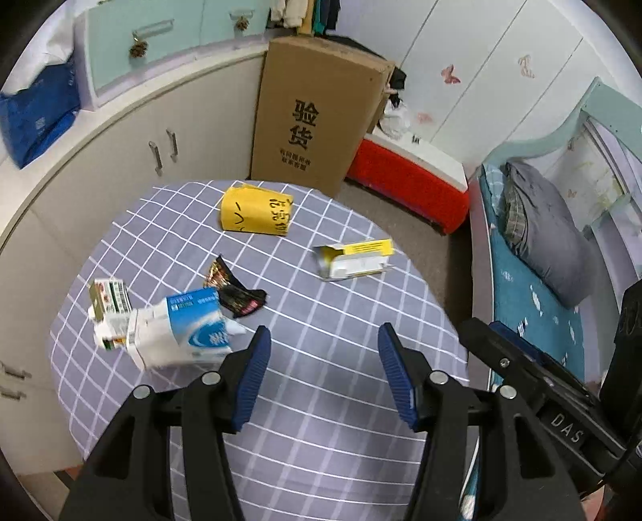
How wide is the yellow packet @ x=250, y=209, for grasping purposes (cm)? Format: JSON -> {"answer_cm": 6.1}
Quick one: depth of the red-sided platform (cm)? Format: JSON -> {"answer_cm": 128.8}
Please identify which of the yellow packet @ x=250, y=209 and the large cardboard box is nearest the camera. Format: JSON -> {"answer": "yellow packet"}
